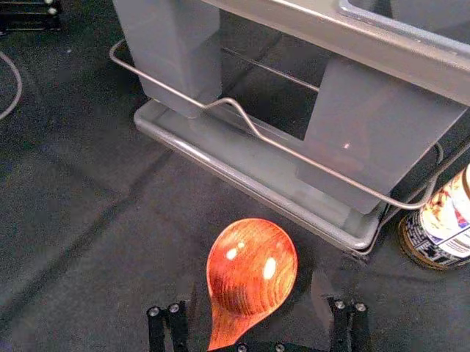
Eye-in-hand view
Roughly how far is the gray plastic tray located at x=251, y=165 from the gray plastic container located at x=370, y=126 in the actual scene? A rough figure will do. 130 millimetres
